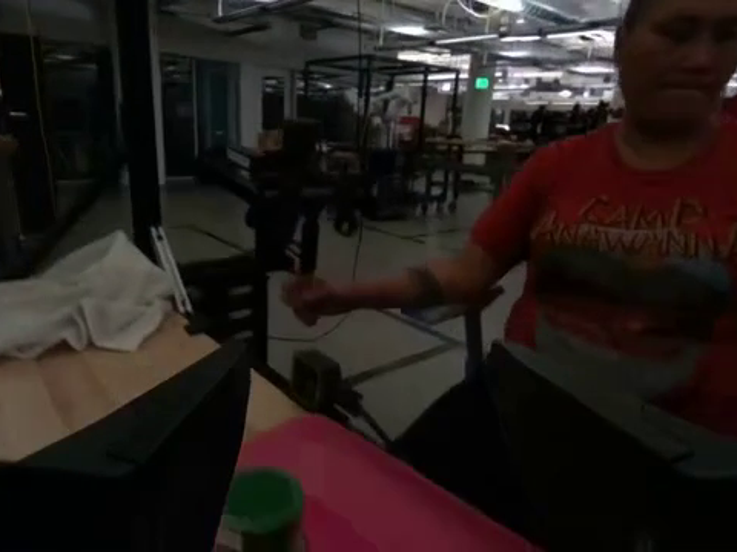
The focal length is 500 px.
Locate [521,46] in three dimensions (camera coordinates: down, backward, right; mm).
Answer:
(-2254, -5000, 1490)

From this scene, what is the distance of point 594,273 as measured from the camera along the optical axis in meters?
0.654

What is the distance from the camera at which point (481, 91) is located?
4862 mm

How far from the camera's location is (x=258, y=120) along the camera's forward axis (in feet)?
16.135

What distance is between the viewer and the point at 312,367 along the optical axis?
0.486 m

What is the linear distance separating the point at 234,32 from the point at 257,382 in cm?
503.2

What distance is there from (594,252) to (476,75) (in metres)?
4.723

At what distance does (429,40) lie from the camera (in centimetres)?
500.4

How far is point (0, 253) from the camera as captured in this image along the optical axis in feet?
8.647

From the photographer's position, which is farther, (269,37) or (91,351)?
(269,37)

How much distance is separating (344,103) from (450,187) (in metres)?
1.323

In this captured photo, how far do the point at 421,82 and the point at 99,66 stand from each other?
2.971 meters

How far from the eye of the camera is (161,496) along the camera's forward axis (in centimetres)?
6.0

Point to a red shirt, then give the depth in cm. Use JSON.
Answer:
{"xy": [667, 230], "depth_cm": 60.3}

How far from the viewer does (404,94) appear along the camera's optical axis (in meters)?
4.830

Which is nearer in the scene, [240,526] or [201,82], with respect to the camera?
[240,526]

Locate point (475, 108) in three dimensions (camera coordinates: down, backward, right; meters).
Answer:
(-1.619, -4.884, 1.018)

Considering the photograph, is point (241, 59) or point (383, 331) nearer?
point (383, 331)
